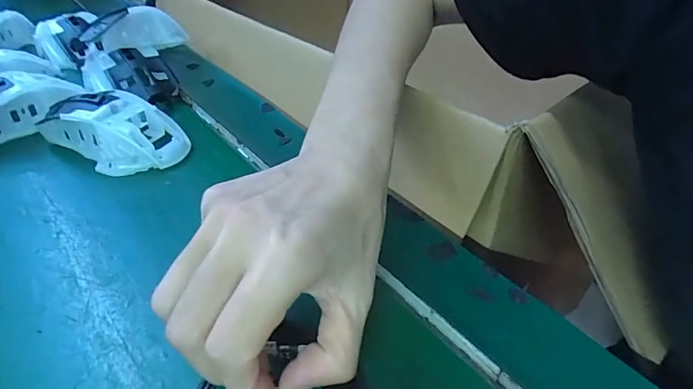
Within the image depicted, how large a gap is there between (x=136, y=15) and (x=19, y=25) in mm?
173

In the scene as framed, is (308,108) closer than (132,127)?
No

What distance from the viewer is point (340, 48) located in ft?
0.89

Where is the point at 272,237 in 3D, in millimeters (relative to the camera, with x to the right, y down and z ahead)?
(-27, 15, 154)

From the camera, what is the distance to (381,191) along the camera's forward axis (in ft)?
0.66

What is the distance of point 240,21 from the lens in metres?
0.41

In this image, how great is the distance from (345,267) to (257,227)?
4.1 cm

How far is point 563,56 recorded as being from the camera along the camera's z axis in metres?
0.27

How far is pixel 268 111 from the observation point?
37.2 centimetres

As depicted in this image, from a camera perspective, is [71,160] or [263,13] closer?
[71,160]

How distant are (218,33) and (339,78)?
0.26 m

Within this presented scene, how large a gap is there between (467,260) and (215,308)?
6.00 inches

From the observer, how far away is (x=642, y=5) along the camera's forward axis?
197 millimetres

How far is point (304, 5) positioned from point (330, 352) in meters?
0.82

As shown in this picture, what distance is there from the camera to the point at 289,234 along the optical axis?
156 millimetres

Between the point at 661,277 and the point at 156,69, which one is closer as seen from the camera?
the point at 661,277

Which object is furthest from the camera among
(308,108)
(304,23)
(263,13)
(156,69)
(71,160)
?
(304,23)

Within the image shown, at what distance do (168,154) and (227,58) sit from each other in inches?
7.85

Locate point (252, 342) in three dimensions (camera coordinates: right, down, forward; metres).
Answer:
(-0.033, 0.051, 0.147)

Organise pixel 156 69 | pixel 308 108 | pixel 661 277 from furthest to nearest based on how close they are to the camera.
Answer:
pixel 308 108, pixel 156 69, pixel 661 277

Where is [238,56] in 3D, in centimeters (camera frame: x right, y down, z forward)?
(-11.4, -14.5, 44.9)

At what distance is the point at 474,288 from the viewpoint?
9.29 inches

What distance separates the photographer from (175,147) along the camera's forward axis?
313 millimetres
